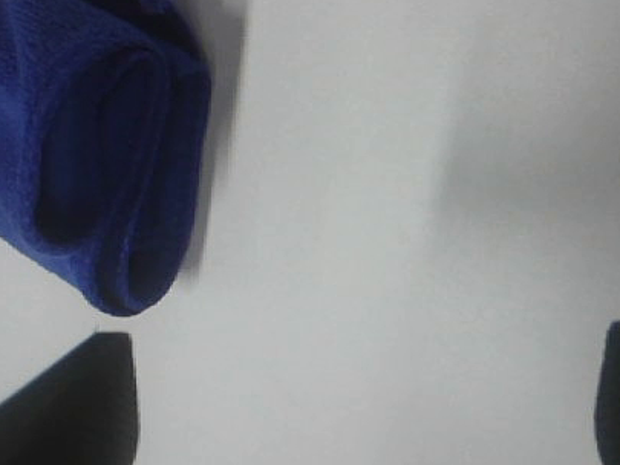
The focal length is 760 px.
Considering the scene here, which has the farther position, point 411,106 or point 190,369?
point 190,369

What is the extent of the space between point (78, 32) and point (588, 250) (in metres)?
0.121

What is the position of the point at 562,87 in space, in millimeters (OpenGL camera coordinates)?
(50, 29, -148)

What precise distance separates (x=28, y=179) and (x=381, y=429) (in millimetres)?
108

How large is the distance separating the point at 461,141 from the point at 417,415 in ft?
0.243

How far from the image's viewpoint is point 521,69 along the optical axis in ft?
0.497

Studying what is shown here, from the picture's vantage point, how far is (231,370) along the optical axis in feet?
0.750

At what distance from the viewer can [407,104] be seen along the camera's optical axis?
0.550 ft

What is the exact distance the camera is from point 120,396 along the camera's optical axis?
0.117 meters

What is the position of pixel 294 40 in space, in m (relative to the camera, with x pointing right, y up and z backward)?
(-0.004, 0.045, -0.178)

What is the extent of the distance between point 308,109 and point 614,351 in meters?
0.096

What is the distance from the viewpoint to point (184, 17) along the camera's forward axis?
193mm

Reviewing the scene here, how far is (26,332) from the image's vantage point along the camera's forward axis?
0.913 ft

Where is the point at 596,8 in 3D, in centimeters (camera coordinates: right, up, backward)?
(5.4, 4.2, -14.0)

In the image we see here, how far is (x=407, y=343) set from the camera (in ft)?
0.626

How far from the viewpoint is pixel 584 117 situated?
0.486 feet

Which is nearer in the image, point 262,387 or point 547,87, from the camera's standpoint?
point 547,87

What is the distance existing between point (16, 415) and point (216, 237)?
0.123 metres

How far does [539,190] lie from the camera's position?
0.520 feet

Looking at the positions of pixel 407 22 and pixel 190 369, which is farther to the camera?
pixel 190 369

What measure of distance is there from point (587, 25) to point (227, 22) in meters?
0.086
